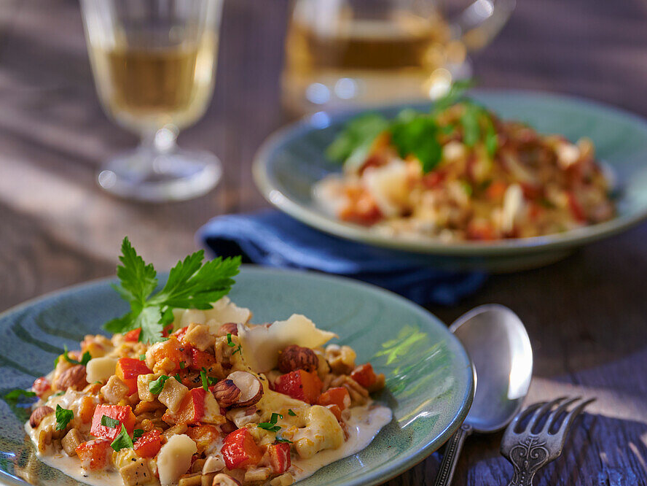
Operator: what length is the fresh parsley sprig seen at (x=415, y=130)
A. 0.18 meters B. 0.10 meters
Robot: B
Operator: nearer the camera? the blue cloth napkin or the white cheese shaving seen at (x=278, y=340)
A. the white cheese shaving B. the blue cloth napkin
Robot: A
